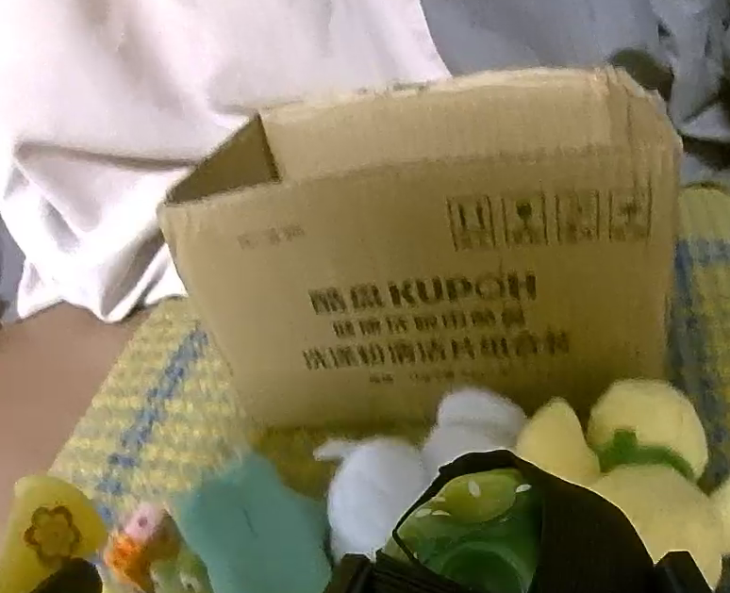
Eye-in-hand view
small orange-and-pink toy in frame ... 1
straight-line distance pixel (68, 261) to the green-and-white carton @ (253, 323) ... Not found
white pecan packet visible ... 0
